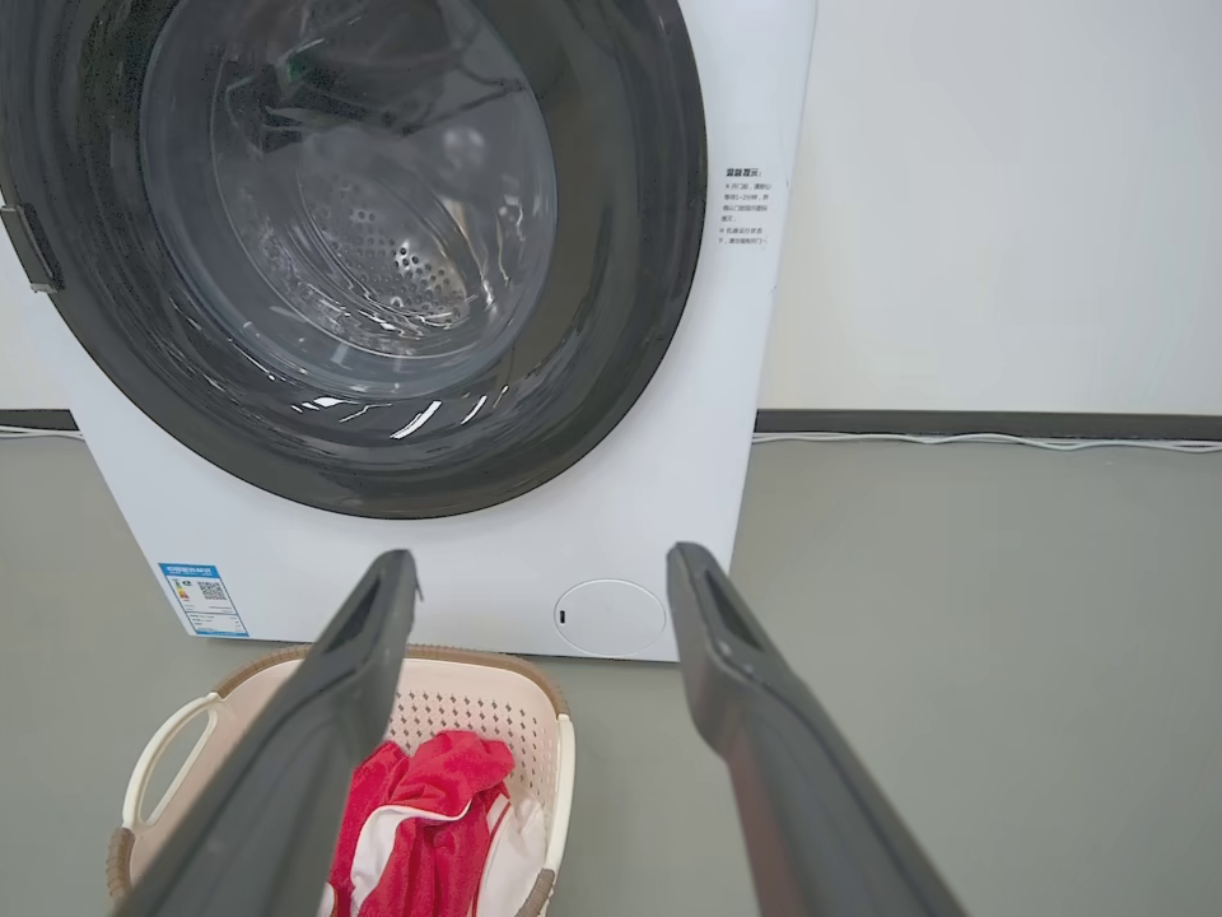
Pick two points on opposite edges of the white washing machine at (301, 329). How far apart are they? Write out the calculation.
True size ≈ 62.8 cm
Opposite edges: (35, 329), (766, 329)
Size in pixels = 766 − 35 = 731 px
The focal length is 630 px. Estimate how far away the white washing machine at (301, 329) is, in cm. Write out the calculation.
Depth = focal length × true size / size in pixels = 630 × 62.8 / 731 = 54.1 cm
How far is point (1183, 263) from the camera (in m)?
0.980
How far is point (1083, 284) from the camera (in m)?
1.010
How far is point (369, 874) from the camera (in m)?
0.456
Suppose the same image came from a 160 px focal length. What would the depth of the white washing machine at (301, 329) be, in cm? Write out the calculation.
Depth = focal length × true size / size in pixels = 160 × 62.8 / 731 = 13.7 cm
